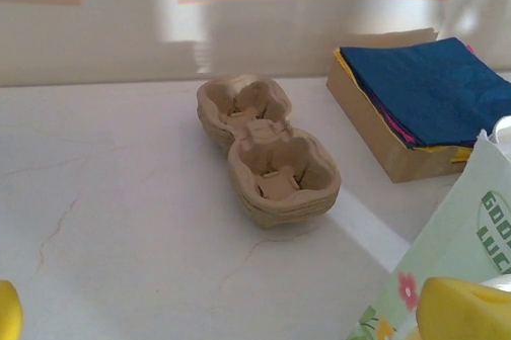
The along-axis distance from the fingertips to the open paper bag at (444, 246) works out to eight centimetres.
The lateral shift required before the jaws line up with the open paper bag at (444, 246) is eleven centimetres right.
